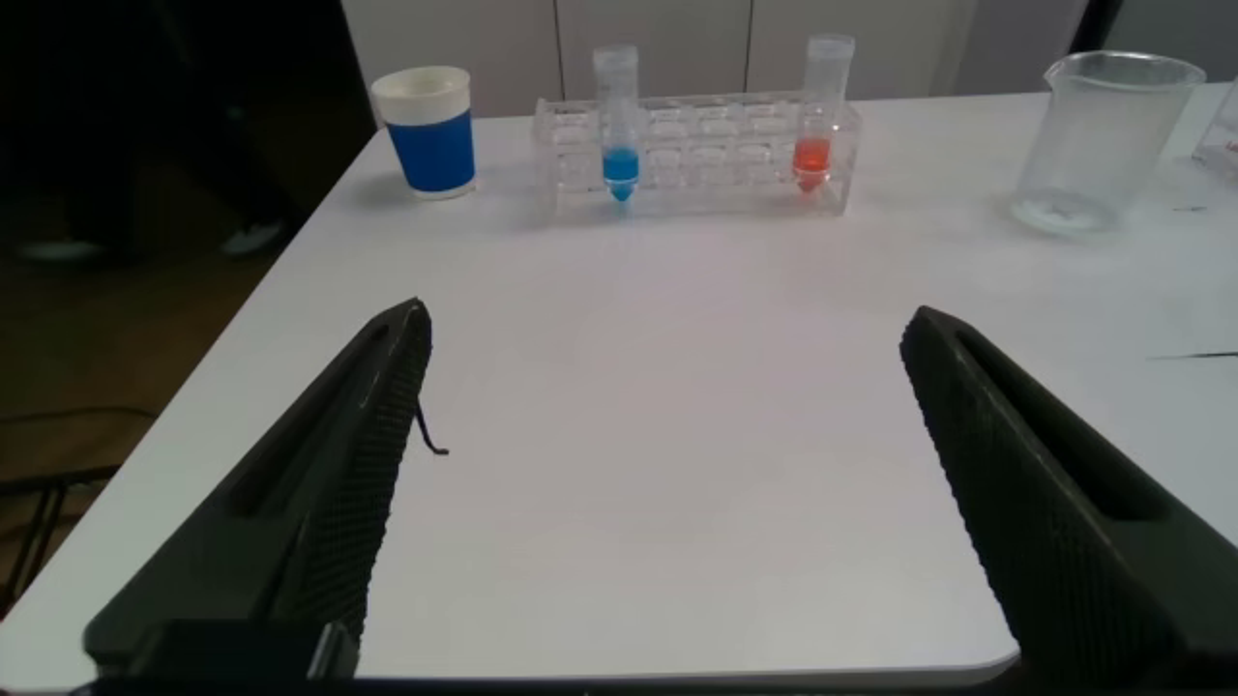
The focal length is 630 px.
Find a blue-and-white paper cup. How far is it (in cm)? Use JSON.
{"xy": [422, 93], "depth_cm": 52.0}
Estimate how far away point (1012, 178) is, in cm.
51.8
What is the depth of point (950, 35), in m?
1.032
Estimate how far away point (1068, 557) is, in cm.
7.2
